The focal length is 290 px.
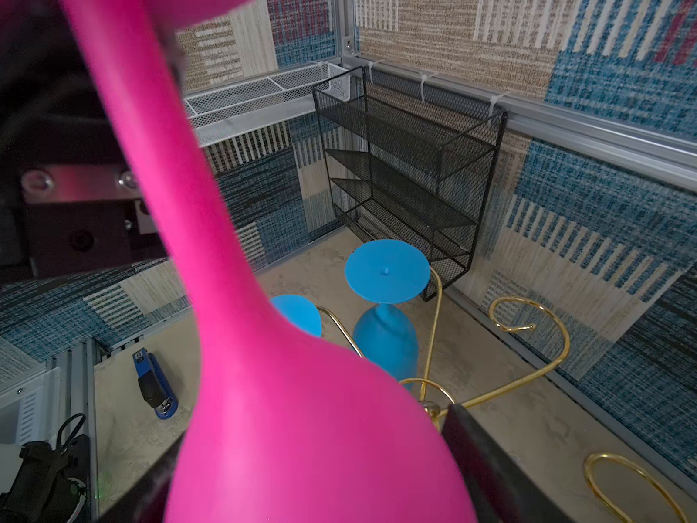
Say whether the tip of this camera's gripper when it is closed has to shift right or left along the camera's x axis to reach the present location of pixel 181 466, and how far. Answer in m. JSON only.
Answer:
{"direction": "left", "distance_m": 0.028}

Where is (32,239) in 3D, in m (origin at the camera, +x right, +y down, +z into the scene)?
(-0.092, -0.006, 0.081)

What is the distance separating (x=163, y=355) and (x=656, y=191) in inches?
33.27

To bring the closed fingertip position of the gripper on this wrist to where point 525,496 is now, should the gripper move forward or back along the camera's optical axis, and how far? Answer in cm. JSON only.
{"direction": "back", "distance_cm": 2.7}

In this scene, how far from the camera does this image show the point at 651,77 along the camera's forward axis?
0.314m

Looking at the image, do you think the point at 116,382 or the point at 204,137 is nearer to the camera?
the point at 204,137

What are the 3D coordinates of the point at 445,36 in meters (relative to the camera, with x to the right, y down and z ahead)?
(0.150, -0.329, 0.464)

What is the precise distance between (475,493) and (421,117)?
21.13 inches

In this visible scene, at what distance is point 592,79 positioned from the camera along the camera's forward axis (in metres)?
0.351

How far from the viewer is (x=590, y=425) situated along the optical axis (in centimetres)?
48.8

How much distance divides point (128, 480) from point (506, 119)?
772 mm

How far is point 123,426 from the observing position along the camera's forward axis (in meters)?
0.525

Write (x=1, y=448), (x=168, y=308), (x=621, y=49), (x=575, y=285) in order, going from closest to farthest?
1. (x=621, y=49)
2. (x=1, y=448)
3. (x=575, y=285)
4. (x=168, y=308)

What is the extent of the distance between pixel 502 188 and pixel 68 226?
556 mm

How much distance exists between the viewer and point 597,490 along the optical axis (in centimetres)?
42.5

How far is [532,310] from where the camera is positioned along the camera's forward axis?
0.562 metres

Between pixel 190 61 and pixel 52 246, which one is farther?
pixel 190 61

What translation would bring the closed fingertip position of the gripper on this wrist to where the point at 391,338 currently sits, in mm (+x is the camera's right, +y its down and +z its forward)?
(48, 25, 214)

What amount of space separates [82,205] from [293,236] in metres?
0.772

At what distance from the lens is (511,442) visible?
477 mm

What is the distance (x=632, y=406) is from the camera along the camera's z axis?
48.6cm

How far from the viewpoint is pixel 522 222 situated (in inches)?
19.97

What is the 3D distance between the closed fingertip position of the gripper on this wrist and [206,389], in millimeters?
57

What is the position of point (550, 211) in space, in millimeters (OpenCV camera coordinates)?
(306, -71, 463)

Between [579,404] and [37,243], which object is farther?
[579,404]

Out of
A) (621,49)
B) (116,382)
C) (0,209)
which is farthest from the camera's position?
(116,382)

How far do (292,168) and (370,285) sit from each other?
556mm
